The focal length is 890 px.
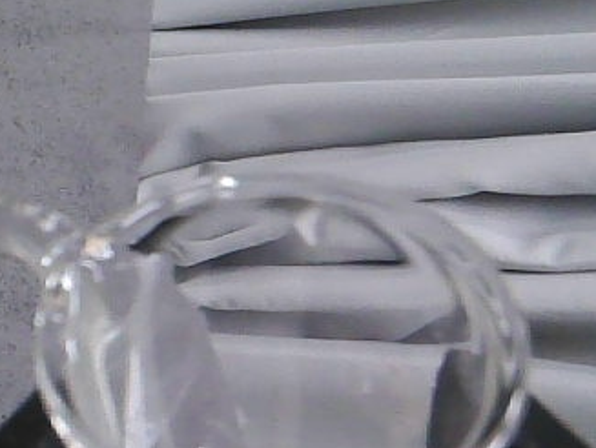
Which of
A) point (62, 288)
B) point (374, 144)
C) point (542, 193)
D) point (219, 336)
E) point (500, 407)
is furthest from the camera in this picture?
point (374, 144)

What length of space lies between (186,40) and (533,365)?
0.351 meters

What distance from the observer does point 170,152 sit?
26.51 inches

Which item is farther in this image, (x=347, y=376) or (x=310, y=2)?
(x=310, y=2)

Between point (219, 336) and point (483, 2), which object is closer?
point (219, 336)

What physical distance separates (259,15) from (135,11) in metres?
0.096

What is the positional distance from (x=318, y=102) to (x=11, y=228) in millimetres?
509

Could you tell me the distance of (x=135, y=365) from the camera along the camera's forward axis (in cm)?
8.5

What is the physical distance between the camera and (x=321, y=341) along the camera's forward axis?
4.80 inches

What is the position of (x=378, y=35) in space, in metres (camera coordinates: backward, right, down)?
(-0.674, 0.061, -0.144)

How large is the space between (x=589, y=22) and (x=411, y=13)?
13.0 cm

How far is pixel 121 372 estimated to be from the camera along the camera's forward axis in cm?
8.3

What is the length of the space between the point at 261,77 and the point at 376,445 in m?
0.574

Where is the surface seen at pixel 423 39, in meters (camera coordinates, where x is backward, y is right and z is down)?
(-0.648, 0.092, -0.135)

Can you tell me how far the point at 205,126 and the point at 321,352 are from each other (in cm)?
55.6

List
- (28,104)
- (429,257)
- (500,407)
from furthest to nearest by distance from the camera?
(28,104)
(429,257)
(500,407)

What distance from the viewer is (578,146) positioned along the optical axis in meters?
0.594

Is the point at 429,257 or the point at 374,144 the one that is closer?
the point at 429,257

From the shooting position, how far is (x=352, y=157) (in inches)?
25.08

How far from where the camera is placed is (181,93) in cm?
67.5

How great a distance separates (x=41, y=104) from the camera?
517 mm

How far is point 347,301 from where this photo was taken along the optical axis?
12.9 centimetres

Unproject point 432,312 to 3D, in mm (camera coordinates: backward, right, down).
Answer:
(-126, 19, 12)
